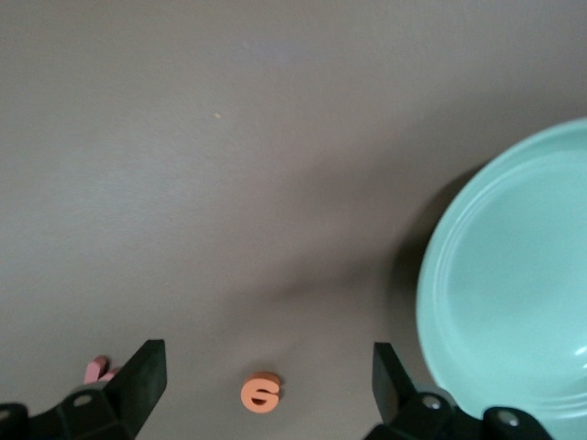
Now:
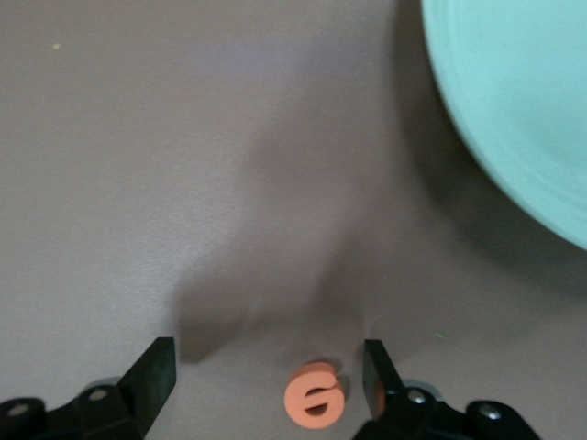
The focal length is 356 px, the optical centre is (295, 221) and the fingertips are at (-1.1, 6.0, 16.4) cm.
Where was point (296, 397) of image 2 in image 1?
[250, 391]
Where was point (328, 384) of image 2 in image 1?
[272, 389]
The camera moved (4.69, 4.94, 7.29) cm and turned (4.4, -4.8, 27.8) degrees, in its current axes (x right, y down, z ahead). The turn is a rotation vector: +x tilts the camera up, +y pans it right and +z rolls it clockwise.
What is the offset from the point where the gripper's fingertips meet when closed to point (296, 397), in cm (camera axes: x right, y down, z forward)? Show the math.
In image 1: (250, 391)
Lens distortion: small
With the camera's turn undone = (250, 391) rotated by (-4.4, 4.8, -27.8) degrees = (372, 420)
Shift in x = 372 − 296 = 76 px
Pixels from centre = 372 − 295 = 77 px
Depth = (focal length × move right − pixels from centre × move ahead) ÷ shift = (356 × 4.69 − 77 × 7.29) ÷ 76 = (1669.64 − 561.33) ÷ 76 = 1108.31 ÷ 76 = 14.6 cm
Right of the camera = (x − centre x) × depth ÷ focal length = (296 − 295) × 14.6 ÷ 356 = 0.0 cm
Down from the camera = (y − centre y) × depth ÷ focal length = (397 − 221) × 14.6 ÷ 356 = 7.2 cm
From the fingertips = (right, down, depth) − fingertips = (0.0, 7.2, 14.6) − (-1.1, 6.0, 16.4) = (1.1, 1.2, -1.8) cm
Between the fingers? maybe
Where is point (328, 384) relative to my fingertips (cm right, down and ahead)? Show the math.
In image 1: (272, 389)
Lens distortion: small
With the camera's turn undone = (272, 389) rotated by (-4.4, 4.8, -27.8) degrees = (392, 408)
Shift in x = 392 − 328 = 64 px
Pixels from centre = 392 − 295 = 97 px
Depth = (focal length × move right − pixels from centre × move ahead) ÷ shift = (356 × 4.69 − 97 × 7.29) ÷ 64 = (1669.64 − 707.13) ÷ 64 = 962.51 ÷ 64 = 15.0 cm
Right of the camera = (x − centre x) × depth ÷ focal length = (328 − 295) × 15.0 ÷ 356 = 1.4 cm
Down from the camera = (y − centre y) × depth ÷ focal length = (384 − 221) × 15.0 ÷ 356 = 6.9 cm
From the fingertips = (right, down, depth) − fingertips = (1.4, 6.9, 15.0) − (-1.1, 6.0, 16.4) = (2.5, 0.9, -1.4) cm
Between the fingers? maybe
